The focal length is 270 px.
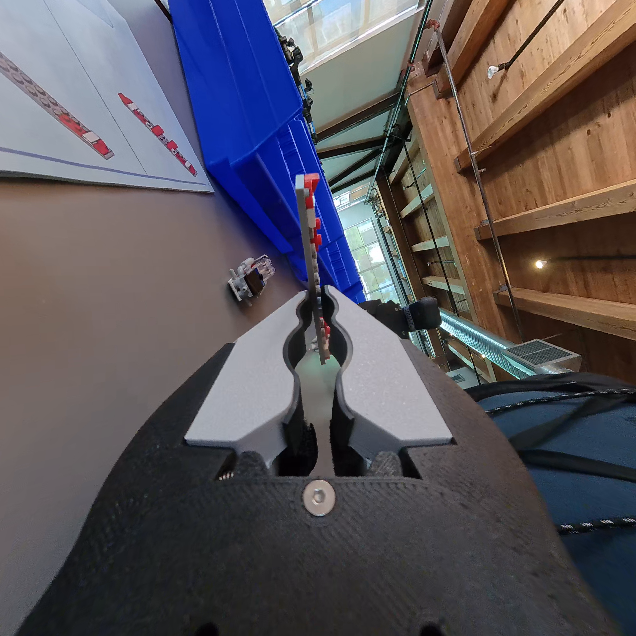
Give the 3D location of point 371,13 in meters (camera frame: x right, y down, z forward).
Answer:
(0.643, -3.642, 3.187)

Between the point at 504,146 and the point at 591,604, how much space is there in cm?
510.6

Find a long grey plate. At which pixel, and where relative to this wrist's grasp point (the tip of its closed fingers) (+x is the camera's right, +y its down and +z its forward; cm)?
(307,240), offset (-0.5, -1.7, -3.6)

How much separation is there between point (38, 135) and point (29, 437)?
0.108 meters

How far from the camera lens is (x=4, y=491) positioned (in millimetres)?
62

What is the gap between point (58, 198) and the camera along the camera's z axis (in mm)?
101

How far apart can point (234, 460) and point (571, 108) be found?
4202 millimetres

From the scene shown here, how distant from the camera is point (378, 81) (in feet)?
14.310

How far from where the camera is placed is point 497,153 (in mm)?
3916

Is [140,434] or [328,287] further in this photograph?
[328,287]

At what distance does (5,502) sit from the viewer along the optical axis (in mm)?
62

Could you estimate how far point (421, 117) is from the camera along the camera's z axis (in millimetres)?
4489

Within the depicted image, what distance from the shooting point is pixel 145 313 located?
12.1cm

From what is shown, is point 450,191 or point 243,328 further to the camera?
point 450,191

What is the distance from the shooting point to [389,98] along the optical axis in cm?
495.0

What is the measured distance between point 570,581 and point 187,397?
0.283 ft

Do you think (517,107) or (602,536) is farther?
(517,107)

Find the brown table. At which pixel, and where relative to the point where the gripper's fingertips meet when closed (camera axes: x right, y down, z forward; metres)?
(103, 275), offset (-0.087, -0.001, -0.045)

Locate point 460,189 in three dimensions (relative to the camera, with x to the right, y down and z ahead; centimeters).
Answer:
(246.8, -223.2, 462.8)

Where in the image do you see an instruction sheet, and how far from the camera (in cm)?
(69, 103), 11.9 cm
